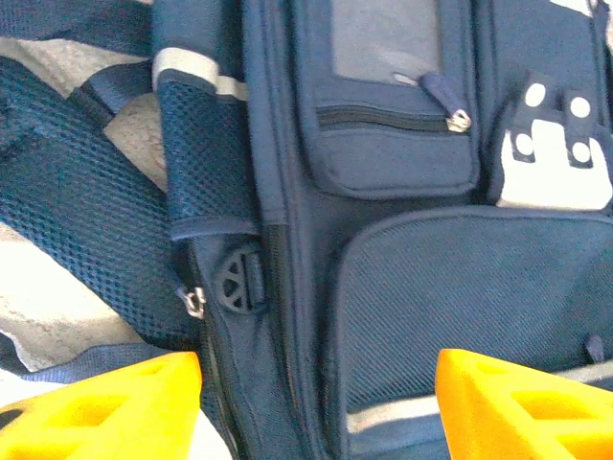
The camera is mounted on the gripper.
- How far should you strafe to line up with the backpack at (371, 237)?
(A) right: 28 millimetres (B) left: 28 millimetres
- A
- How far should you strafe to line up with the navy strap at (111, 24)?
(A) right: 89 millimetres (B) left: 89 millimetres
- B
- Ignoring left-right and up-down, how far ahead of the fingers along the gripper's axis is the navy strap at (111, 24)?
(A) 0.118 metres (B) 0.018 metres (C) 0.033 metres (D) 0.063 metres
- A
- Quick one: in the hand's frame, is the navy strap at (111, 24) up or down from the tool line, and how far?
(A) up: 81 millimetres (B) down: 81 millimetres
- A
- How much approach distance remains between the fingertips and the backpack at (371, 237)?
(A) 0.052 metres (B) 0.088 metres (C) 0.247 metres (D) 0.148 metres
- B
